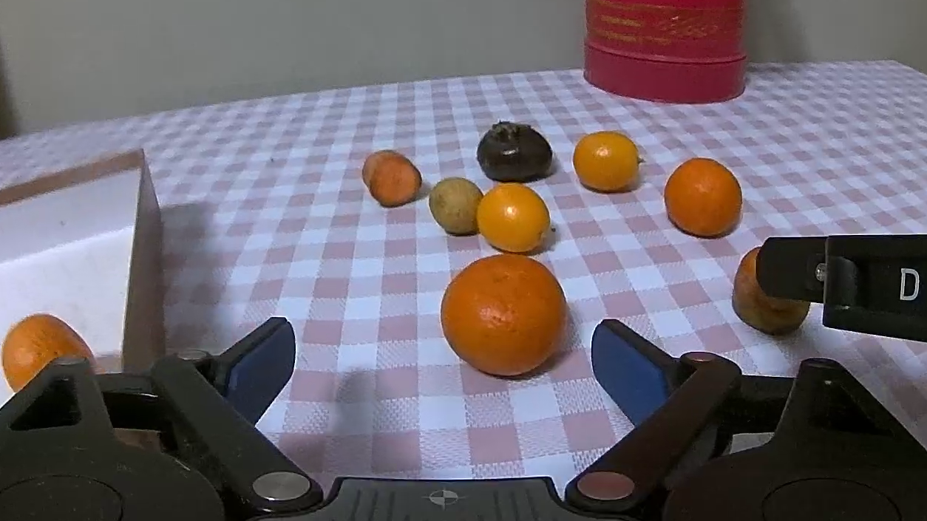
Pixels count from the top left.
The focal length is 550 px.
For the round orange fruit at column 704, row 198 versus the large orange at column 503, row 311, closer to the camera is the large orange.
To fit around the large orange at column 503, row 311, the fingers should spread 4.1cm.
The distance from the camera to the shallow white box comes out to 27.2cm.
